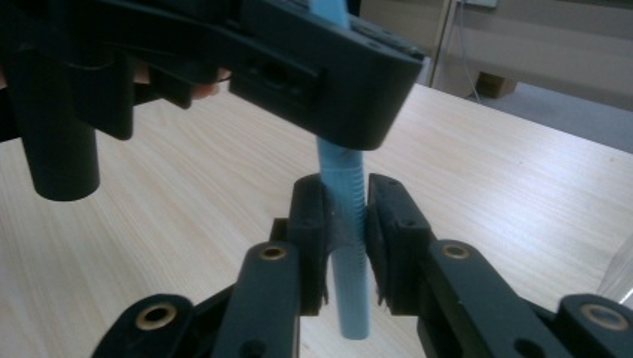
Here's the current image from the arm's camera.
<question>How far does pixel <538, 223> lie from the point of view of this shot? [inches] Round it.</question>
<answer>Around 11 inches.</answer>
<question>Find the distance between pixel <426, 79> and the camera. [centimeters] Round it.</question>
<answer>Looks like 159 centimeters.</answer>
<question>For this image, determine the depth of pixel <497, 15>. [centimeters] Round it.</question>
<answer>128 centimeters, roughly.</answer>
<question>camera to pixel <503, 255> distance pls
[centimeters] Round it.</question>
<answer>I'd estimate 24 centimeters.</answer>
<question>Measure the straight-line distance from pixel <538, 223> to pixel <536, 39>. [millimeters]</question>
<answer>I get 1306 millimeters.</answer>
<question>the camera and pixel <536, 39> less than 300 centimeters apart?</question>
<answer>Yes.</answer>
